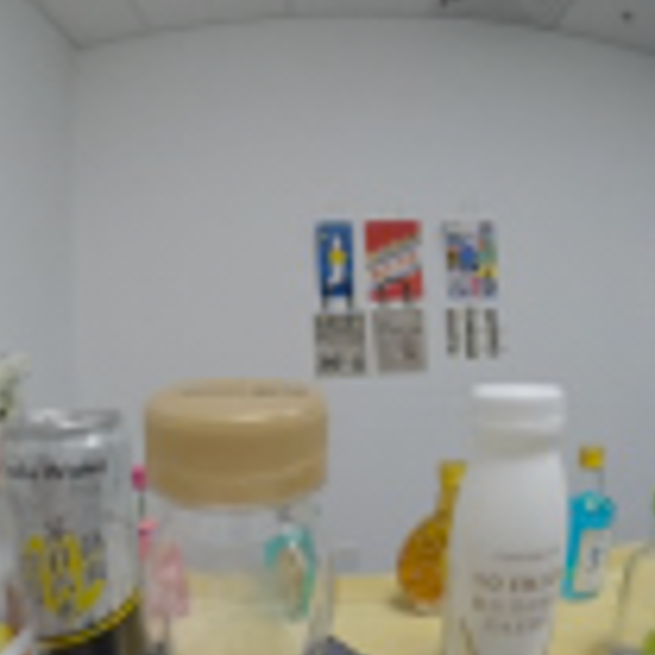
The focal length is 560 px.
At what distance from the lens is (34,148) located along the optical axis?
168.4cm

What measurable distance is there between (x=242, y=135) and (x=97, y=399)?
118.8 cm

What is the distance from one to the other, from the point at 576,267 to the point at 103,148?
77.25 inches

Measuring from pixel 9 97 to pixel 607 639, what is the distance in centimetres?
196.6

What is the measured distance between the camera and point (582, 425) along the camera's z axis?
2.061 m

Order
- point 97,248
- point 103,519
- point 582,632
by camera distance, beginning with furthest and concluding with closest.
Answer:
point 97,248, point 582,632, point 103,519

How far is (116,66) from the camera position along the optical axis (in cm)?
204.1

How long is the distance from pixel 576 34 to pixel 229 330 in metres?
2.124

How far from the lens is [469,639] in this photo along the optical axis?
19.5cm

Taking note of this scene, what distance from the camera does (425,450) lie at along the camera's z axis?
203.9cm

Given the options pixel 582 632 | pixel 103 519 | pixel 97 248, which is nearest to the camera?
pixel 103 519

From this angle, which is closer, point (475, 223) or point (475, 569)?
point (475, 569)

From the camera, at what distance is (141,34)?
6.683ft

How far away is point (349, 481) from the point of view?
6.659 feet

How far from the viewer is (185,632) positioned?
0.086m

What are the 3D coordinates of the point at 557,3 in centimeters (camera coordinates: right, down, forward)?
(104.8, -140.1, 188.8)

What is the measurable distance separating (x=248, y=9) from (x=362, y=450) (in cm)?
182.4

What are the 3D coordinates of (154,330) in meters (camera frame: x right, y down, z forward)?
(-0.652, 0.006, 2.017)

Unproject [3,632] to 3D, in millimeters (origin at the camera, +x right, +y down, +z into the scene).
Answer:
(-438, 424, 580)

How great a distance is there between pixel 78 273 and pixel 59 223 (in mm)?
222

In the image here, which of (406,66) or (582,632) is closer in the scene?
(582,632)

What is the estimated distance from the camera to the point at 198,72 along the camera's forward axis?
2051mm

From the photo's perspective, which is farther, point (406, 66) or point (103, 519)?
point (406, 66)
